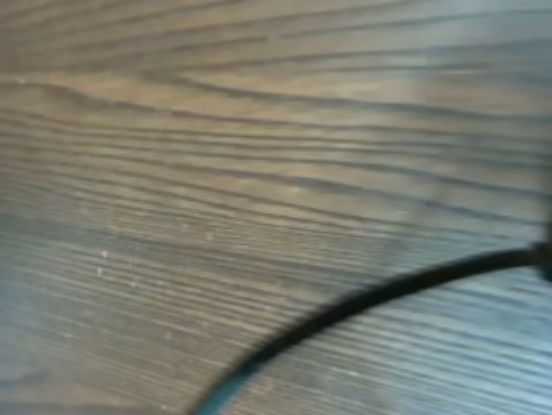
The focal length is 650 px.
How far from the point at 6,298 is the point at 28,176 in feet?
0.266

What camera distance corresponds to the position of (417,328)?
0.233m

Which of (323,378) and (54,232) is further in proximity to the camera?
(54,232)

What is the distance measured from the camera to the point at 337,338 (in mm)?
252

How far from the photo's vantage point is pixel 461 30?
19.3 cm

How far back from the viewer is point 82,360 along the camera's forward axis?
341mm

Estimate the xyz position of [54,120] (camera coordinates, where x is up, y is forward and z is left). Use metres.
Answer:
(0.040, 0.296, 0.100)

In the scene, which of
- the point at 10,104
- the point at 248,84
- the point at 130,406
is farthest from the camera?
the point at 130,406

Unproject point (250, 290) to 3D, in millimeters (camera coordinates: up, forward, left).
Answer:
(-34, 267, 10)

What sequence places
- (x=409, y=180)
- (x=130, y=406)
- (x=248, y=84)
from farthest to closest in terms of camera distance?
(x=130, y=406) > (x=248, y=84) > (x=409, y=180)

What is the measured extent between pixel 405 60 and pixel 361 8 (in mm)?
22

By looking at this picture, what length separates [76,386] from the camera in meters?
0.351

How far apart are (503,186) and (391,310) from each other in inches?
2.49

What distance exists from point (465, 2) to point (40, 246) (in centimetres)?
23.7

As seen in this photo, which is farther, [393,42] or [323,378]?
[323,378]

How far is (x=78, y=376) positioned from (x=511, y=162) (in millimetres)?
253

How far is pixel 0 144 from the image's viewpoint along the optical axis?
320 mm

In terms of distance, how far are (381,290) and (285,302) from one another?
0.043 m

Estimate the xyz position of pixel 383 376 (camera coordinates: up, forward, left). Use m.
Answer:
(-0.064, 0.247, -0.041)

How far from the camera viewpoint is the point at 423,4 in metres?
0.196

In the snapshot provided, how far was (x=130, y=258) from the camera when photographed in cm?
29.8

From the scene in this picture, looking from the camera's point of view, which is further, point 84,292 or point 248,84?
point 84,292

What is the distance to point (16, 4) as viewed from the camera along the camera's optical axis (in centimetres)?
28.6
